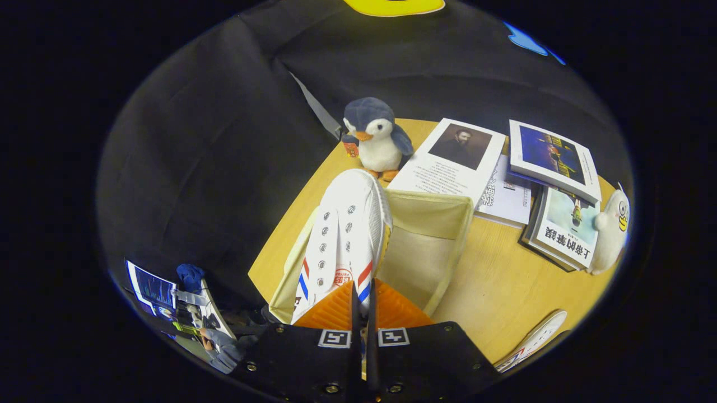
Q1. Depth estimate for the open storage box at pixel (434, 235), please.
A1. 32.8cm

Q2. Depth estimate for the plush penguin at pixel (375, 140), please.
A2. 34.8cm

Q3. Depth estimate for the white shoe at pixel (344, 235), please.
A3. 14.5cm

